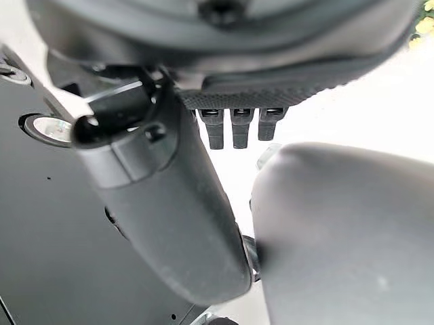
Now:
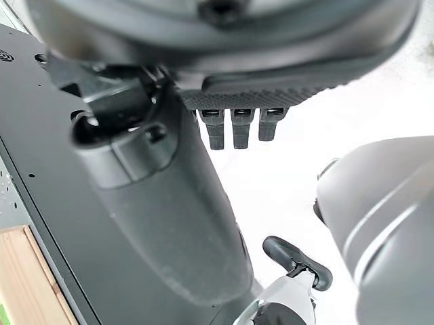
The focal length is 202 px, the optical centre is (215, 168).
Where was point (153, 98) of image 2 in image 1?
on the gripper
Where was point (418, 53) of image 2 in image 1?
hidden
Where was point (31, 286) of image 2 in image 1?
out of view
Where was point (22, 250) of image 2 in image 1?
out of view
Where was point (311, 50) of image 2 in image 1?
on the gripper
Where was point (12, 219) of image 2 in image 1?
out of view
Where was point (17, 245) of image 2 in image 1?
out of view
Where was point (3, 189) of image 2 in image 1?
out of view
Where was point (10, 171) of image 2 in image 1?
out of view
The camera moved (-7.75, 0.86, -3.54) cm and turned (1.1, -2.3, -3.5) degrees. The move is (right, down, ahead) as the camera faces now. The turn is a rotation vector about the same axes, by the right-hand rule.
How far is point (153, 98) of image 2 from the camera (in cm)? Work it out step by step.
In image 1: it moves with the camera, so can't triangulate
Depth by eye: about 5.5 cm
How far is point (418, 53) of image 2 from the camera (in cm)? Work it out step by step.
In image 1: hidden, so can't triangulate
Depth by eye: about 47.1 cm
